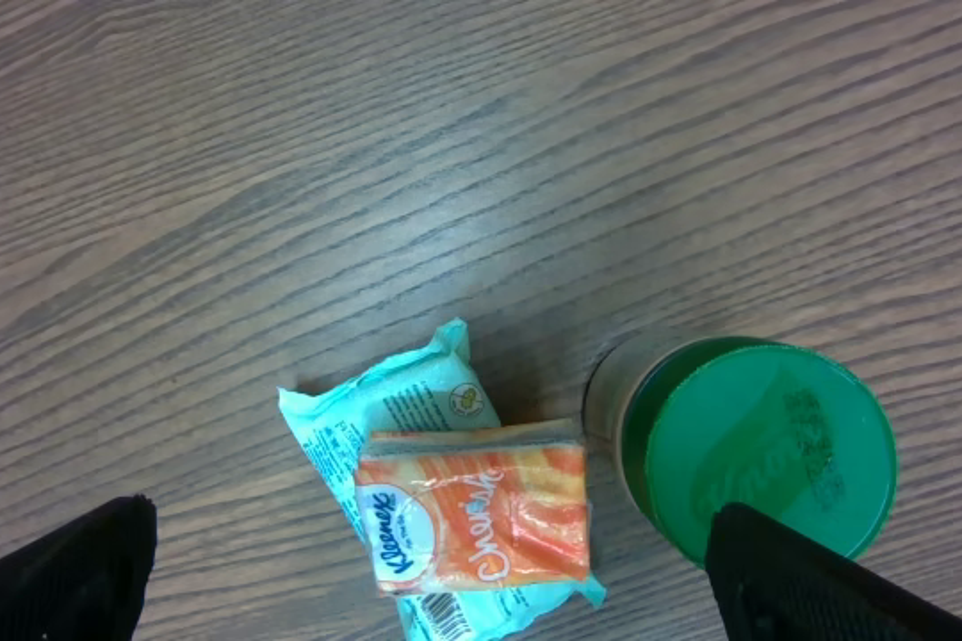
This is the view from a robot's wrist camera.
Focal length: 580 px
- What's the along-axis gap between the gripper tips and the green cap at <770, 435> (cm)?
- About 5.2 centimetres, forward only.
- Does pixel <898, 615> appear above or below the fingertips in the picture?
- In the picture, pixel <898, 615> is below the fingertips.
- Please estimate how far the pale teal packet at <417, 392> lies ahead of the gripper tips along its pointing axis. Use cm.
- 10.6 centimetres ahead.
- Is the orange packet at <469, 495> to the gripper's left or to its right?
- The answer is right.
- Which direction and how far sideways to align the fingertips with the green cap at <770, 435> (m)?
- For the green cap at <770, 435>: 0.087 metres right.
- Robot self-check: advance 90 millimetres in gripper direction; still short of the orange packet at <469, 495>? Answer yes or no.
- no
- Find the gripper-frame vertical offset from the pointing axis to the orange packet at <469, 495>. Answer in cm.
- Shift 5.1 centimetres down.
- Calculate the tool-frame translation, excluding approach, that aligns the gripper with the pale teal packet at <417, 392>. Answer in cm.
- It's 0.7 centimetres left and 3.9 centimetres down.
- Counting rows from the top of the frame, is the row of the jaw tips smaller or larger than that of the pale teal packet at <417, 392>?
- The row number is larger for the jaw tips.
